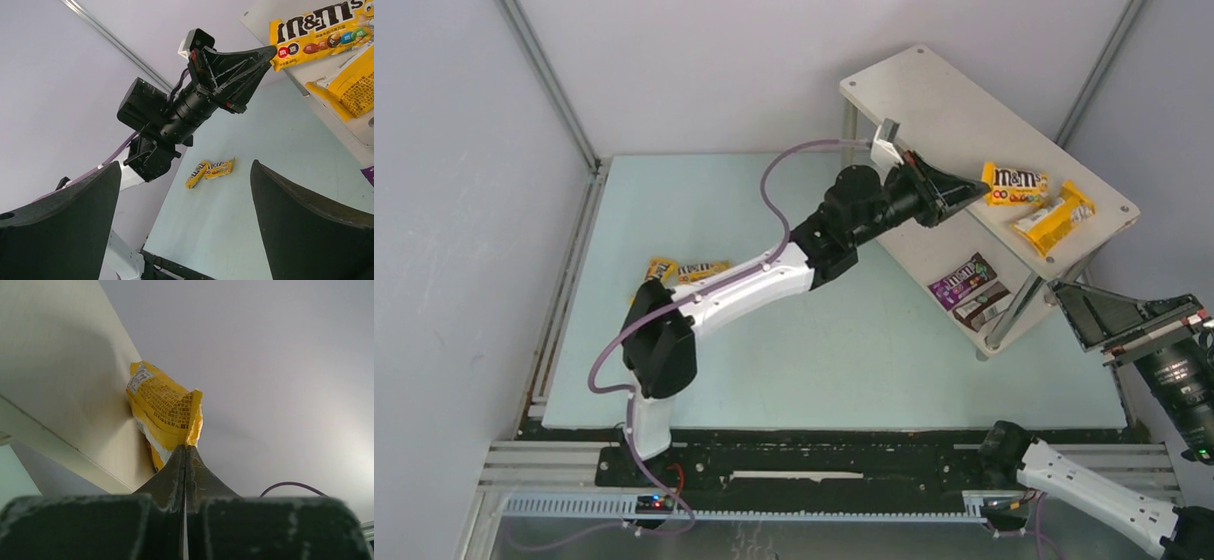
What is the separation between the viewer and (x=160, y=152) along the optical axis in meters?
0.402

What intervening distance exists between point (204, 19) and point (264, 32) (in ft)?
1.553

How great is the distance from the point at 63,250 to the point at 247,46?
907 mm

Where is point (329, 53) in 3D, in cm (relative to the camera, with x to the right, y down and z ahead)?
(14.6, -8.8, 25.4)

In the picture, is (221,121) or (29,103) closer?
(29,103)

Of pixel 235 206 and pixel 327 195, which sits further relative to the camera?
pixel 235 206

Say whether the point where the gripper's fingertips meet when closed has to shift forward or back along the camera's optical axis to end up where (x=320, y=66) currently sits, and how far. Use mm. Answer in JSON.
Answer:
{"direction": "forward", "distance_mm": 115}

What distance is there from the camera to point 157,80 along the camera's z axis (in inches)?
46.78

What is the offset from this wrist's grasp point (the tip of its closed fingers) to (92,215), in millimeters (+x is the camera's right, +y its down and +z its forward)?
(-37, 14, -47)

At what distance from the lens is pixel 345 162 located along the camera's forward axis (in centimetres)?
57.0

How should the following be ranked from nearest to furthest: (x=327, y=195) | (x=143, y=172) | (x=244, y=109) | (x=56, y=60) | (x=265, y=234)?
(x=265, y=234) < (x=244, y=109) < (x=143, y=172) < (x=327, y=195) < (x=56, y=60)

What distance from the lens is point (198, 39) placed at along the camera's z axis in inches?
15.64

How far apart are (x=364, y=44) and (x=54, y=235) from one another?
0.287 meters

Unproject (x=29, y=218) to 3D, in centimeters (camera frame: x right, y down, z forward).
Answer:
(-4.5, 2.2, 7.1)

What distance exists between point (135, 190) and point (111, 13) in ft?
2.380

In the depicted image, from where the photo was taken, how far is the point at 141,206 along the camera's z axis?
106.6 centimetres

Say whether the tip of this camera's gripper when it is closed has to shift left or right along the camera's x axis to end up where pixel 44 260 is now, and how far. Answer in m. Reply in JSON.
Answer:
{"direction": "left", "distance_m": 0.037}

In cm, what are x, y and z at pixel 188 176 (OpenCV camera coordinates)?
(0.6, 14.5, 102.1)

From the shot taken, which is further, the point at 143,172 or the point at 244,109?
the point at 143,172

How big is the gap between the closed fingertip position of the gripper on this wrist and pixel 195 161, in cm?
89.9

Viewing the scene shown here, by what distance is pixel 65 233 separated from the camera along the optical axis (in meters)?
0.080

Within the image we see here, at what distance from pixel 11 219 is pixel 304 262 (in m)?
0.091

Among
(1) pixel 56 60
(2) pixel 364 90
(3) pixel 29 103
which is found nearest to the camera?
(2) pixel 364 90

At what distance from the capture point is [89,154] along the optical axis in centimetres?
96.3

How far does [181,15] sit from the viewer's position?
874 mm

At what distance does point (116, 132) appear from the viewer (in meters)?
1.044

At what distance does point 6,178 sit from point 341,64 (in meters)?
0.933
